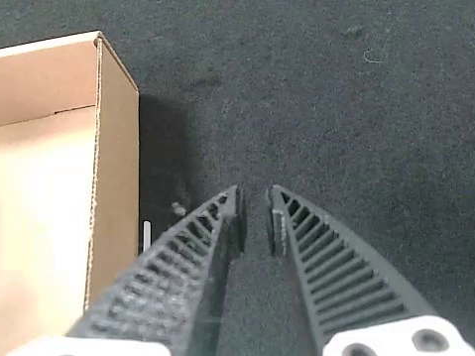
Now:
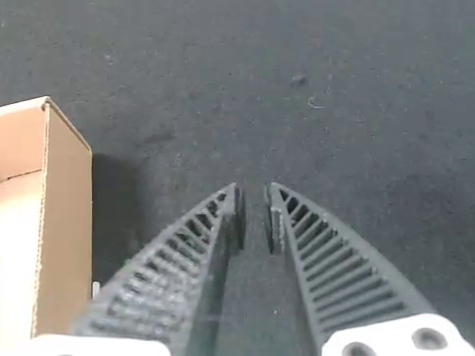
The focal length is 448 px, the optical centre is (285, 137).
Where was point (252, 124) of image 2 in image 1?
[303, 75]
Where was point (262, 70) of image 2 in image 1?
[315, 19]
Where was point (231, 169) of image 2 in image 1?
[280, 120]
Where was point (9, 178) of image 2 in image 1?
[56, 113]
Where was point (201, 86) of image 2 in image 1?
[251, 32]
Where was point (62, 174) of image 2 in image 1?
[114, 112]
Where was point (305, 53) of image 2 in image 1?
[362, 2]
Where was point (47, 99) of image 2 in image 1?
[99, 34]
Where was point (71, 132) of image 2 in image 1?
[121, 70]
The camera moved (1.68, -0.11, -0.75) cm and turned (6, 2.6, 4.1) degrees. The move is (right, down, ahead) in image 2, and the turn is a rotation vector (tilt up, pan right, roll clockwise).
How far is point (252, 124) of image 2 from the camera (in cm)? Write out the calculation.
Same point in image 1: (303, 75)
Lens distortion: small
Without the rotation = (303, 75) rotated by (-6, -2.6, -4.1) degrees = (280, 122)
Parallax in x = 280 - 252 = 28 px
Pixels from centre = 280 - 285 = -5 px
Depth = (focal length * move right - pixels from centre * move ahead) / parallax = (448 * 1.68 - (-5) * (-0.75)) / 28 = (752.64 - 3.75) / 28 = 748.89 / 28 = 26.7 cm
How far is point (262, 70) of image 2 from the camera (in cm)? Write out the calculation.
Same point in image 1: (315, 19)
Lens distortion: small
Without the rotation = (315, 19) rotated by (-6, -2.6, -4.1) degrees = (288, 67)
Parallax in x = 288 - 262 = 26 px
Pixels from centre = 288 - 285 = 3 px
Depth = (focal length * move right - pixels from centre * move ahead) / parallax = (448 * 1.68 - 3 * (-0.75)) / 26 = (752.64 - (-2.25)) / 26 = 754.89 / 26 = 29.0 cm
